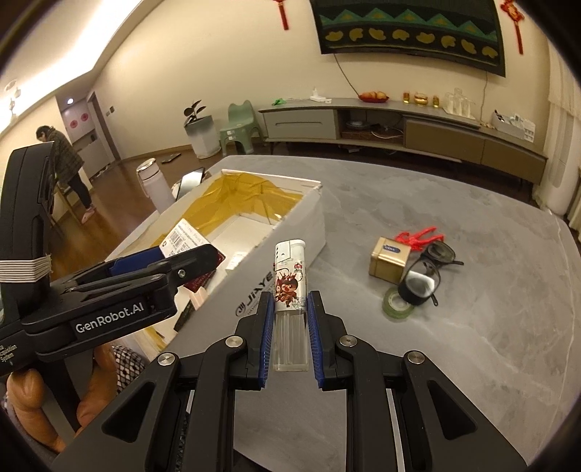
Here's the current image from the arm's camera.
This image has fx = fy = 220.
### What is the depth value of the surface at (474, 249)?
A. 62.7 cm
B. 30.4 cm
B

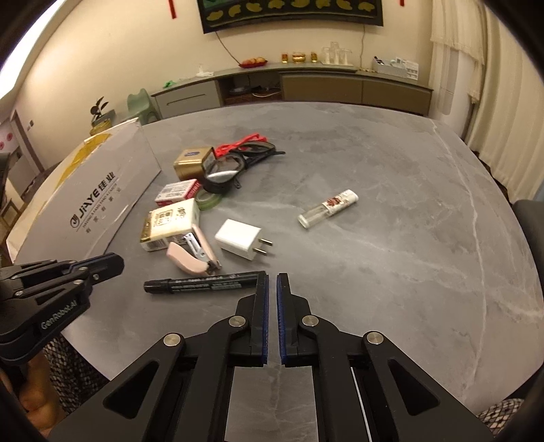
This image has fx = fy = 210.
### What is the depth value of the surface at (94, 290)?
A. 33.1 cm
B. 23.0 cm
B

